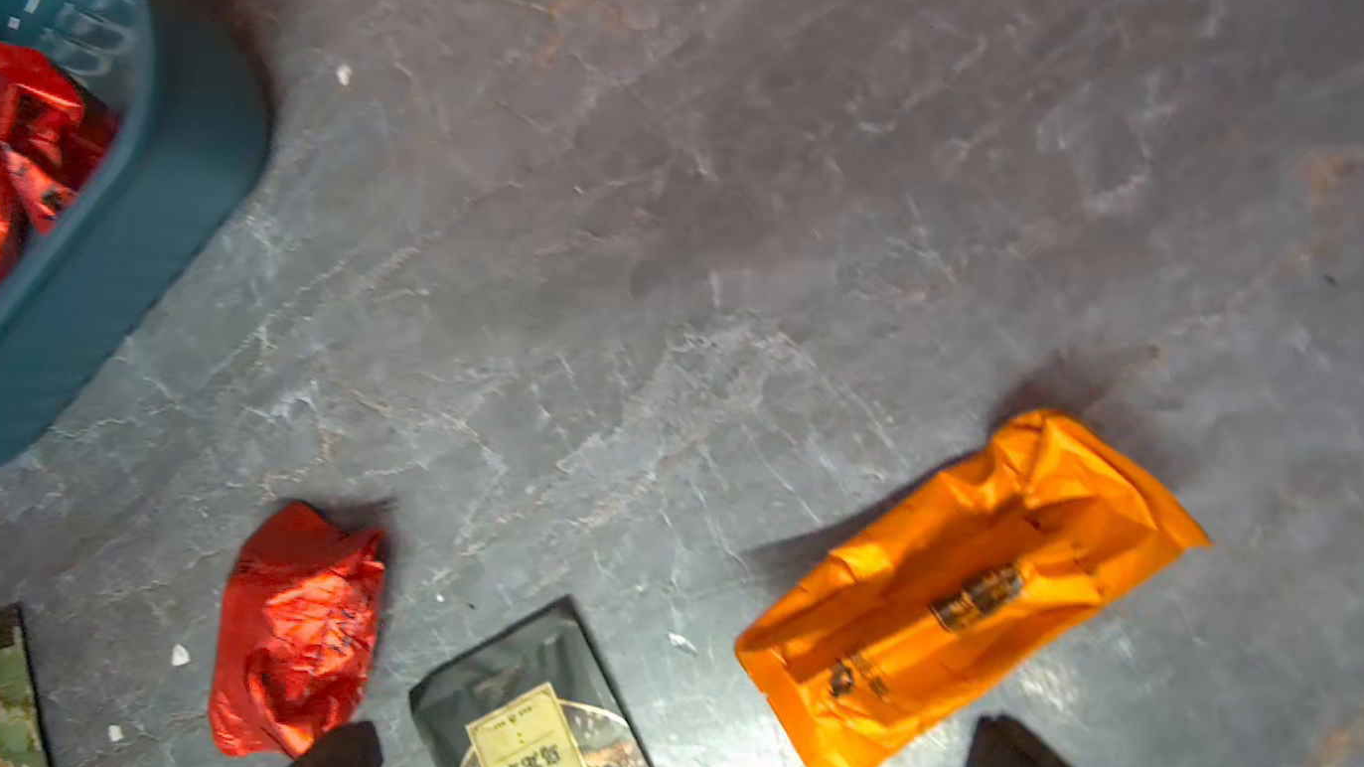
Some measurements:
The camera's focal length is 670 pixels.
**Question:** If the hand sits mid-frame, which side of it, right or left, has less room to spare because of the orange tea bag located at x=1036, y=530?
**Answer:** right

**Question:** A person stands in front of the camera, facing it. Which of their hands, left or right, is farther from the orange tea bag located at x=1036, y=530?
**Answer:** right

